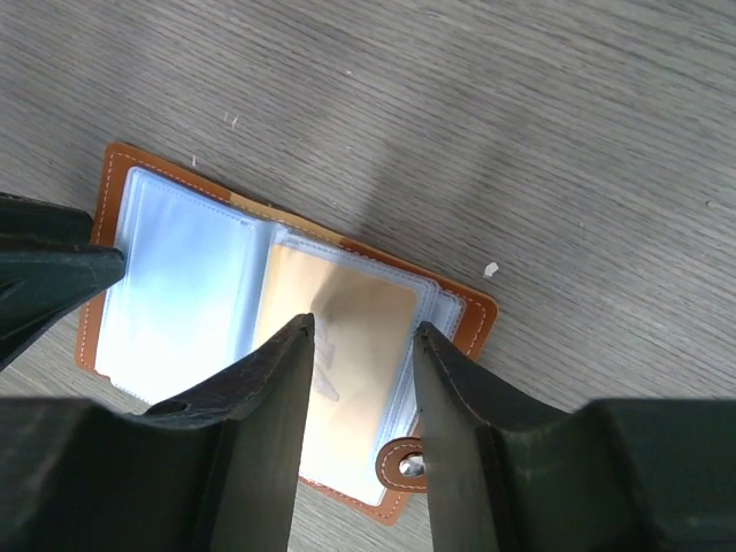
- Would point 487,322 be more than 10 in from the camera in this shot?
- Nope.
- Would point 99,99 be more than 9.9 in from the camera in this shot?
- Nope.
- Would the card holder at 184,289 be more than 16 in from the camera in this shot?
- Nope.
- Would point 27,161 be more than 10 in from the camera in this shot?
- Nope.
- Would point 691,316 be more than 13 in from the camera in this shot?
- Nope.
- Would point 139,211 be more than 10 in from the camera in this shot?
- Nope.
